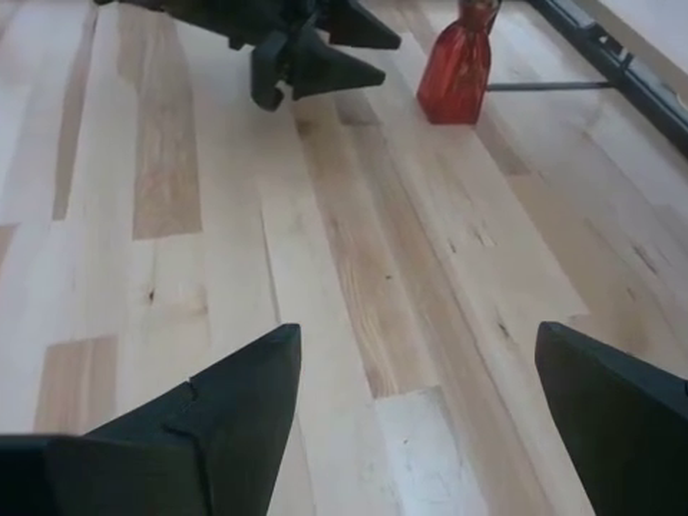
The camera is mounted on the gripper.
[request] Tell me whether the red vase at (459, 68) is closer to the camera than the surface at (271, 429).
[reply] no
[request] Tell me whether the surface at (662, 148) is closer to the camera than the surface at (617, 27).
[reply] no
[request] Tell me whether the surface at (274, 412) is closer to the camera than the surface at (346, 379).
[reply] yes
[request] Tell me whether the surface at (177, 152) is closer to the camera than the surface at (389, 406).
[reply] no
